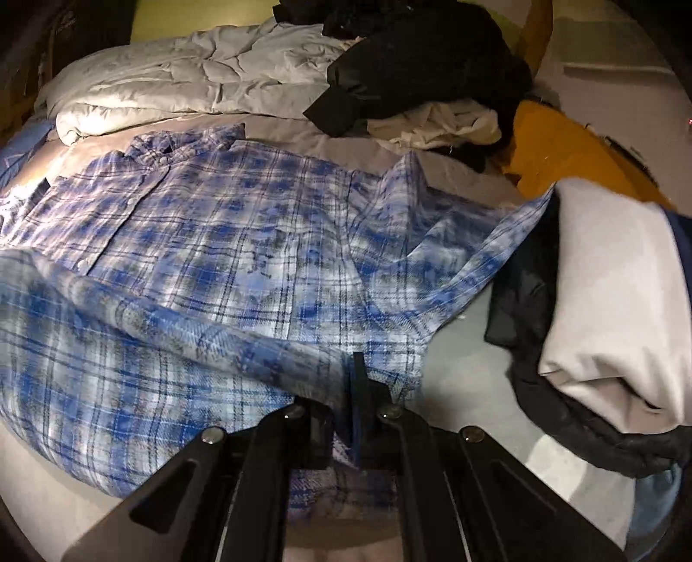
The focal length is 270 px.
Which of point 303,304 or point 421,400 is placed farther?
point 303,304

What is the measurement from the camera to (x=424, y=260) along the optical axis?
202 millimetres

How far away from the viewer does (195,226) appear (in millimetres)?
209

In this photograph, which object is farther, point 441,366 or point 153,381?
point 441,366

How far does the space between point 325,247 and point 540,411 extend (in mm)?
208

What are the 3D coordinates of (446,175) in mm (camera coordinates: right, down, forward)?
(176, -197, 396)

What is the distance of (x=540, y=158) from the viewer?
41.6 cm

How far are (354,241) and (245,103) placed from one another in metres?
0.453

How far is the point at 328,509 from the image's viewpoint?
8.3 centimetres

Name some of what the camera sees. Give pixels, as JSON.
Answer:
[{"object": "orange cloth", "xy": [557, 151]}]

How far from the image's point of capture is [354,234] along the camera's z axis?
226mm

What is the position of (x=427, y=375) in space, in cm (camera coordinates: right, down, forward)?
(5.4, 5.4, 16.0)

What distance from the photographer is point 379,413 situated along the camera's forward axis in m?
0.084

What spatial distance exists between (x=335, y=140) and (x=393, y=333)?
0.370m

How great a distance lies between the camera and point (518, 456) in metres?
0.124

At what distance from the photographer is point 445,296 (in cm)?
17.3

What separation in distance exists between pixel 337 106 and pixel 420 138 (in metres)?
0.178

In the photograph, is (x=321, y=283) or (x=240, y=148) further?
(x=240, y=148)
